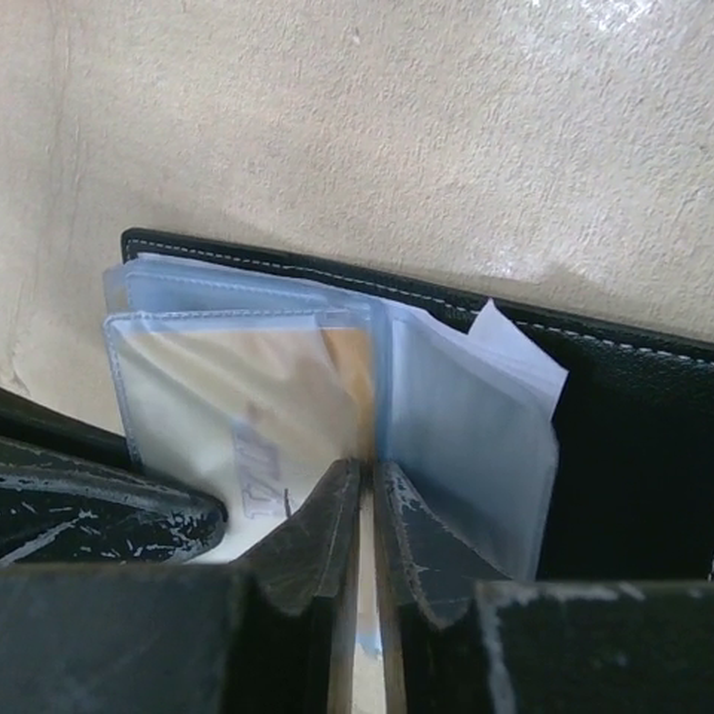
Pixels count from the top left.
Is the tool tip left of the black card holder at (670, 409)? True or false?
True.

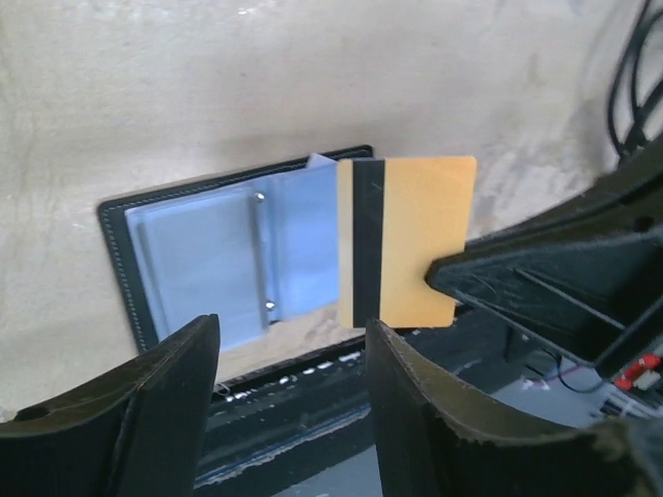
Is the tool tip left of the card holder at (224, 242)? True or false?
False.

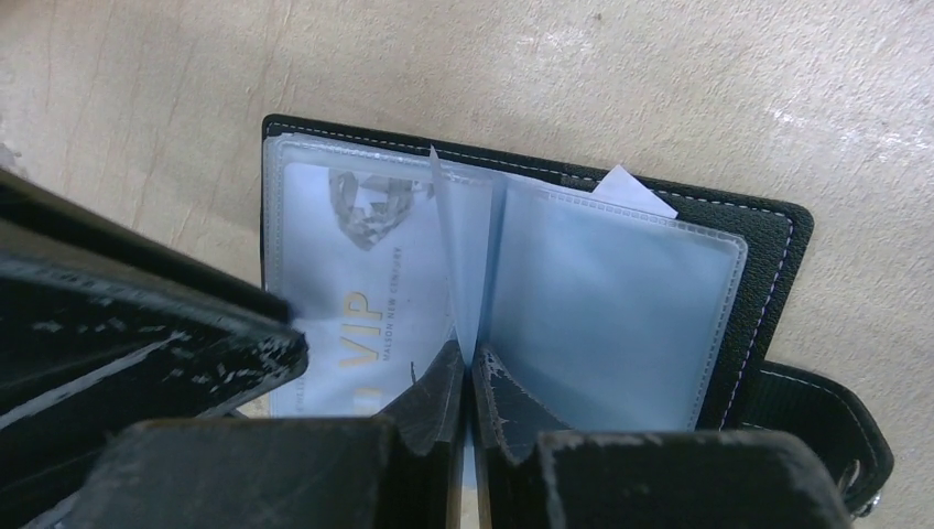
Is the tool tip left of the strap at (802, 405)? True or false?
True.

